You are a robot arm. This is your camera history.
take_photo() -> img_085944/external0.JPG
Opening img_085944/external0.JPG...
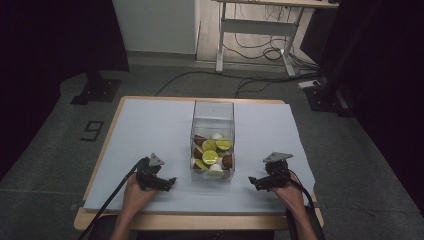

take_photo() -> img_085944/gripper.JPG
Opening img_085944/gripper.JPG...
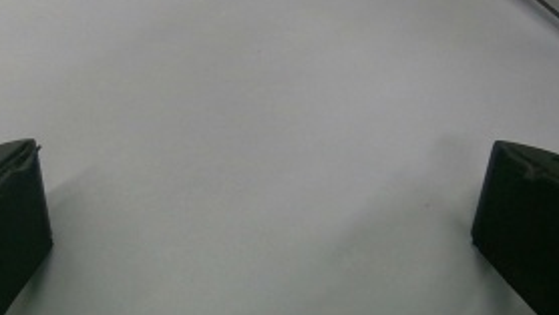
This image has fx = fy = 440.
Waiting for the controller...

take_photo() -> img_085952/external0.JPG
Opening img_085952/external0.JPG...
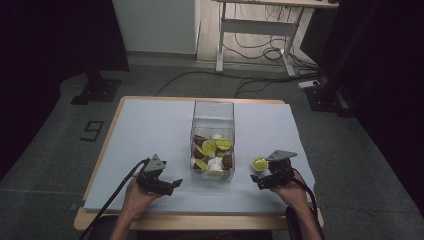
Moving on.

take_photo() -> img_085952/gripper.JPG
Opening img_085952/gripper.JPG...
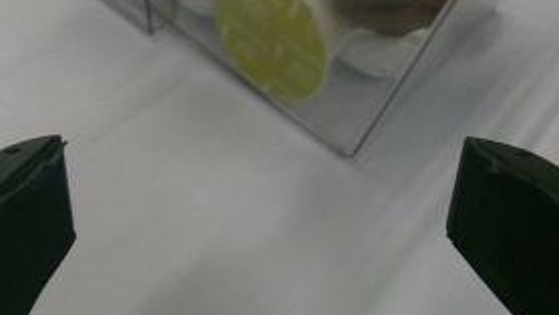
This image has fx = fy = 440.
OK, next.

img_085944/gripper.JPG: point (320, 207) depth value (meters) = 0.102
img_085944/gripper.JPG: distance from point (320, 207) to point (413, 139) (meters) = 0.030
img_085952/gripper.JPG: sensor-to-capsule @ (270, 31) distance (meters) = 0.153
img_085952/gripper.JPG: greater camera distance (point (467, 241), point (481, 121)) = point (481, 121)
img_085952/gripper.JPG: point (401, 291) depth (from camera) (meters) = 0.149
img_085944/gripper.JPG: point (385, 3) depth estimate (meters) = 0.128
